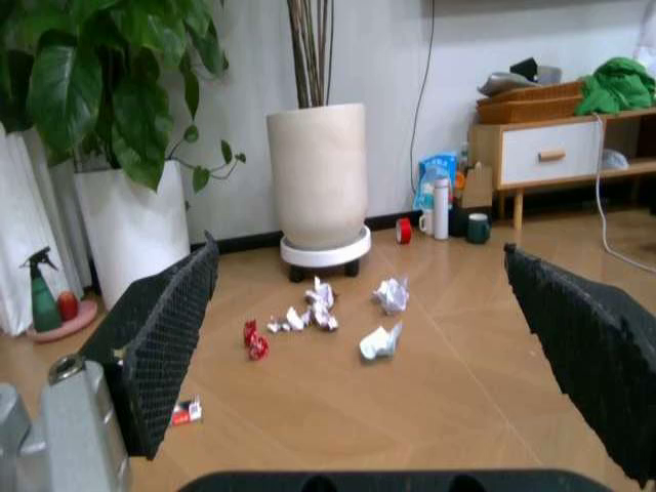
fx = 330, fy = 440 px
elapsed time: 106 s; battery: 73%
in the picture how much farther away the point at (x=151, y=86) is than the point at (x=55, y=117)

about 0.144 meters

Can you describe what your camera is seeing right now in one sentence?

My gripper's open black jaws frame a room with a shiny tan floor scattered with crumpled litter, with large potted plants by the wall and a low wooden cabinet on the right.

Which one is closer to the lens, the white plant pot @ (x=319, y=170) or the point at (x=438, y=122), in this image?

the white plant pot @ (x=319, y=170)

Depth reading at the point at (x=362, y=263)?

about 1.435 meters

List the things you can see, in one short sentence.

I can see two large planters, a spray bottle, crumpled paper, red wrappers, a roll of red tape, mugs, a white bottle, a low cabinet, baskets and a green cloth.

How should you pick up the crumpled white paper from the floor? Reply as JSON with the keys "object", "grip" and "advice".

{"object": "crumpled white paper", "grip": "light pinch", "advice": "Come down from above, close the jaws gently around one piece at a time, and lift it clear of the floor."}

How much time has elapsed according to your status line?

The elapsed time is 106 s.

